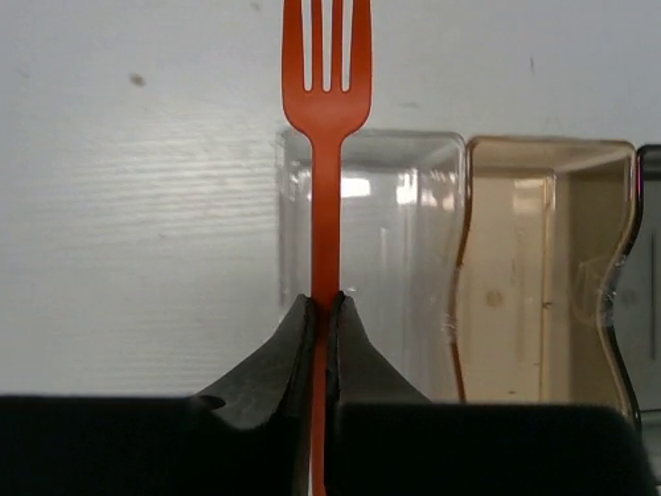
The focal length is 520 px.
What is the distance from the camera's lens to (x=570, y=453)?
31 mm

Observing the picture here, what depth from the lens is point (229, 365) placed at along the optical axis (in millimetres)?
282

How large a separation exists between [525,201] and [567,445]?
0.920ft

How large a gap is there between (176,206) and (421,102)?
144 millimetres

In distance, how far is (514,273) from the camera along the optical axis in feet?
0.960

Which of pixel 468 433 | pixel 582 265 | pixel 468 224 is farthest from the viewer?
pixel 582 265

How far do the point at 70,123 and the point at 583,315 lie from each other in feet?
0.932

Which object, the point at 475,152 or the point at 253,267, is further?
the point at 253,267

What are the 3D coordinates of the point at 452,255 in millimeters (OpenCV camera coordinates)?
(57, 4, 238)

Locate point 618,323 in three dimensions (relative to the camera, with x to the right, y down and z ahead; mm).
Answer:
(170, 45, 298)

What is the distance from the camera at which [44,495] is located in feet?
0.100

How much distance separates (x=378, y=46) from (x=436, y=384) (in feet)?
0.620

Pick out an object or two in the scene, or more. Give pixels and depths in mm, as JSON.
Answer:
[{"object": "red fork", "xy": [327, 111], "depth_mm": 133}, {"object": "amber bin", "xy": [520, 270], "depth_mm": 293}]

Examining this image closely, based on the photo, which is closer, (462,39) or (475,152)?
(475,152)

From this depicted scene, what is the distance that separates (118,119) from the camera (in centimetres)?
27.1

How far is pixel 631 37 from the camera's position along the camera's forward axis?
294 mm

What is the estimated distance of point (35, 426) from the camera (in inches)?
1.30

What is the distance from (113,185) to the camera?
0.272 m
